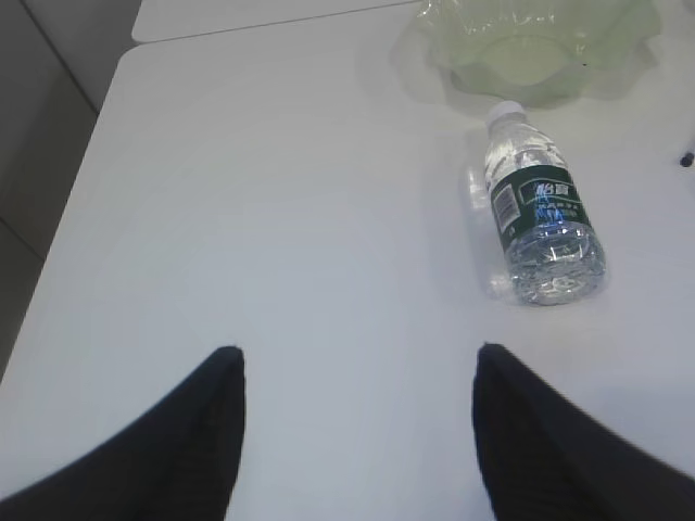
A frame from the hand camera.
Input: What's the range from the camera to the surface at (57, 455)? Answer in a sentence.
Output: The surface at (57, 455) has a depth from the camera of 36.0 cm.
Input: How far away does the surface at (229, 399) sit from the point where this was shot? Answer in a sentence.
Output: Looking through the camera, the surface at (229, 399) is about 10.6 cm away.
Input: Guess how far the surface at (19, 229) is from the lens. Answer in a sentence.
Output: From the viewpoint of this photo, the surface at (19, 229) is 124.6 cm away.
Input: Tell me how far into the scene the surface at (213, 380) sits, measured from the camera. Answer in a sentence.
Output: The surface at (213, 380) is at a depth of 9.9 cm.
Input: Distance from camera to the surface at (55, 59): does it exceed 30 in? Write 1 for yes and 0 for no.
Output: 1
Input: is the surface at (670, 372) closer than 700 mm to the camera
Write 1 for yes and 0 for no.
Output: 1
